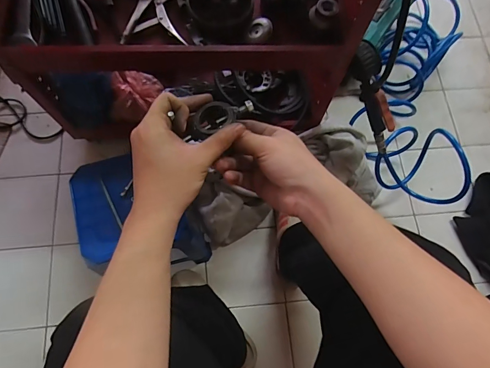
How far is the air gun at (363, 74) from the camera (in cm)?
74.9
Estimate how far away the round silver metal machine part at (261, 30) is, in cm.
69.1
